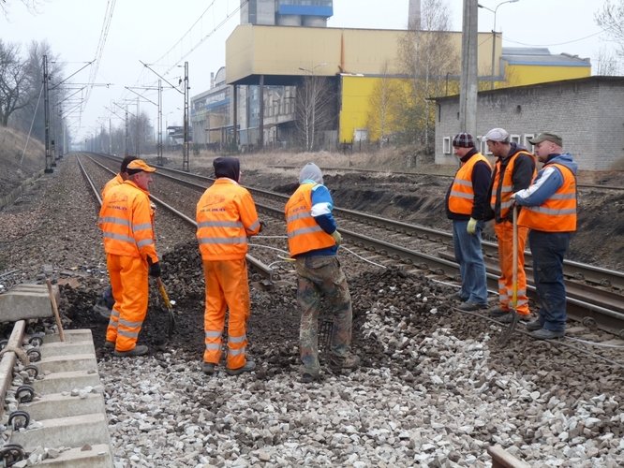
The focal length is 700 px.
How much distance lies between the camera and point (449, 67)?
5291 cm

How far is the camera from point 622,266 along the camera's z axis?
11984 mm

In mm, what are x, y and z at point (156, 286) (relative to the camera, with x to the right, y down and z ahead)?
(-2116, 718, 9484)

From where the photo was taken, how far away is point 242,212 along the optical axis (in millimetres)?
6445

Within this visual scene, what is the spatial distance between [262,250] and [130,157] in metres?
6.10

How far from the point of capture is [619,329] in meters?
7.28

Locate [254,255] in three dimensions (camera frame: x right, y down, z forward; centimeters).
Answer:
(-104, 38, 1261)

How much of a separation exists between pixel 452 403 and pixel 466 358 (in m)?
1.05

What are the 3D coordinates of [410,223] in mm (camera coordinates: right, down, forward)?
(2591, -282, 18328)

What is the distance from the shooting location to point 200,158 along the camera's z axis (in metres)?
76.8

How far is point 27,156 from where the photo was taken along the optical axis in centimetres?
6328

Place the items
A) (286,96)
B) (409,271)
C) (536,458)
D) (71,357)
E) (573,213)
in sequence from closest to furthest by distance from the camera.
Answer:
(536,458) < (71,357) < (573,213) < (409,271) < (286,96)

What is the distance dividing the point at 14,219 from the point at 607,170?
21.6 m

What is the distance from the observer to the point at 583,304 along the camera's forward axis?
779cm

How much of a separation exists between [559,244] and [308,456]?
11.6 ft

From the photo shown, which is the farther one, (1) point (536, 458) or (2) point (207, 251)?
(2) point (207, 251)

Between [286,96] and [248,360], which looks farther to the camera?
[286,96]

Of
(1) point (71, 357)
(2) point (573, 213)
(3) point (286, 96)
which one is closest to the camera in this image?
(1) point (71, 357)

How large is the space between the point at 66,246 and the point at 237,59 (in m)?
60.3

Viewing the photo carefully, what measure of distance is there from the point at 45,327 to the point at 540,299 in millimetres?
4861

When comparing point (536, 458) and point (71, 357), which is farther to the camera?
point (71, 357)

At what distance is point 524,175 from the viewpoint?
749 cm

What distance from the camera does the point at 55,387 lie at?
516 centimetres
